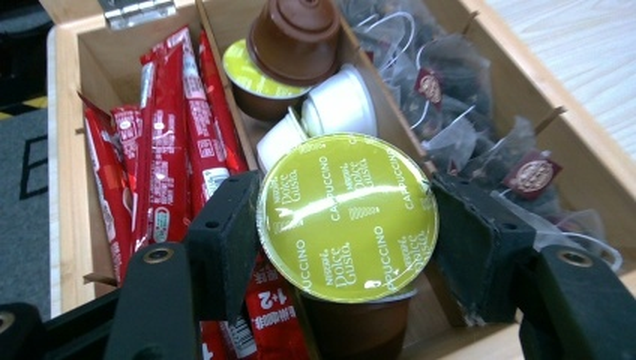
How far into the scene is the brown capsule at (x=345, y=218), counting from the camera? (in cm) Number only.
8.3
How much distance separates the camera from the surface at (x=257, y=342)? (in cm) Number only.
13.6
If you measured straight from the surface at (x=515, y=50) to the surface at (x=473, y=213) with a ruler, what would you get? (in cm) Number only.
13.2
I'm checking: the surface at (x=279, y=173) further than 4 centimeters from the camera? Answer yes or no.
yes
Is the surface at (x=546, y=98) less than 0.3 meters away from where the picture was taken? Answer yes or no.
yes
